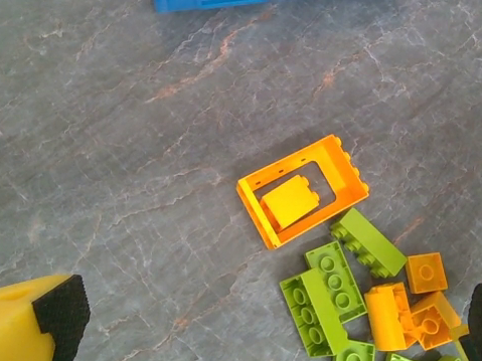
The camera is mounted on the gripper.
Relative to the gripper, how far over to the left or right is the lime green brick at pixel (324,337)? right 1.4 inches
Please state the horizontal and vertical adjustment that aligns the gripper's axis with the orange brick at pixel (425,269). right 5.2 inches / down 7.1 inches
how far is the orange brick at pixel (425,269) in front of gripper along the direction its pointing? approx. 8.0 inches
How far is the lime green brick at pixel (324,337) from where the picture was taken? approx. 12.0 inches
